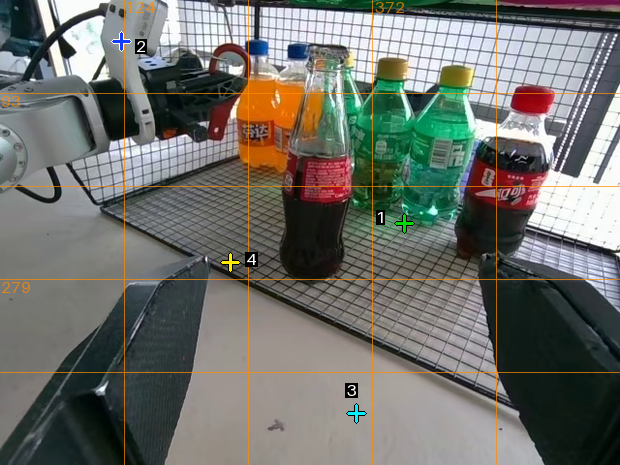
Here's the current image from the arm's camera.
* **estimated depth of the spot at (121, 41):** 0.291 m
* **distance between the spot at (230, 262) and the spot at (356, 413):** 0.175 m
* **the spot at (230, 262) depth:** 0.344 m
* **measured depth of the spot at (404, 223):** 0.418 m
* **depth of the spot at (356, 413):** 0.222 m
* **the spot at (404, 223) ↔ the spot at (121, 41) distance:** 0.313 m
